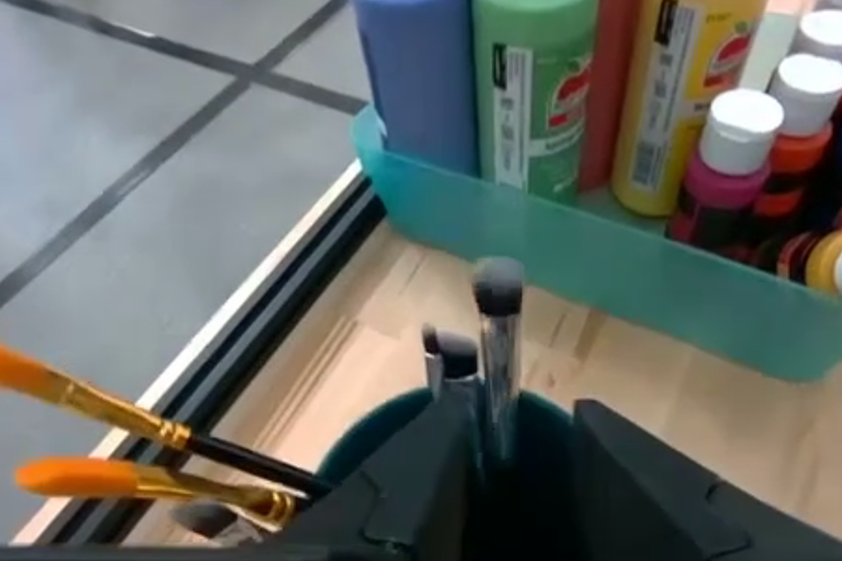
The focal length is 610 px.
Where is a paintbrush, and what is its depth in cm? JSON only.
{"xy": [60, 475], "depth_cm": 10.1}
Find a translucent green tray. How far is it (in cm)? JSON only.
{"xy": [597, 253], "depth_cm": 26.8}
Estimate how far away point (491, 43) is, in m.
0.233
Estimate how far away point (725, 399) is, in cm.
27.3
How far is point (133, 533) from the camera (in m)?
0.255
